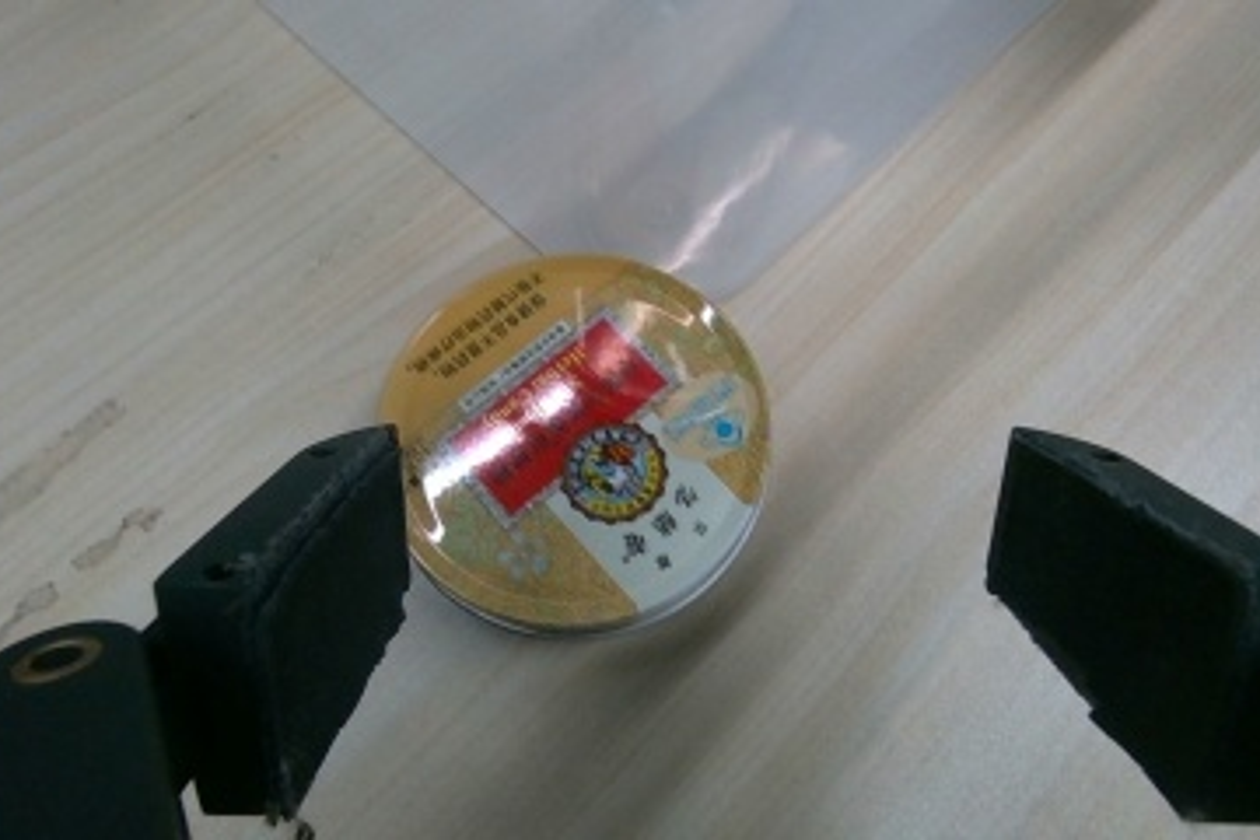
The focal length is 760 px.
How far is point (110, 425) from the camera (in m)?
0.160
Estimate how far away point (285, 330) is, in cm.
16.7
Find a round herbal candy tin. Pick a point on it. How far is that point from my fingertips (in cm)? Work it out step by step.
Where the fingertips would meet: at (698, 470), depth ≈ 11.4 cm
Round herbal candy tin: at (575, 400), depth ≈ 13.5 cm
Forward = object depth - fingertip depth = 13.5 - 11.4 = 2.1 cm
Right of the fingertips ≈ -2.0 cm
Down from the fingertips ≈ -1.1 cm
Distance = √(forward² + right² + down²) = √(2.1² + (-2.0)² + (-1.1)²) = 3.1 cm
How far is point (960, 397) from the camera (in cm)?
16.0
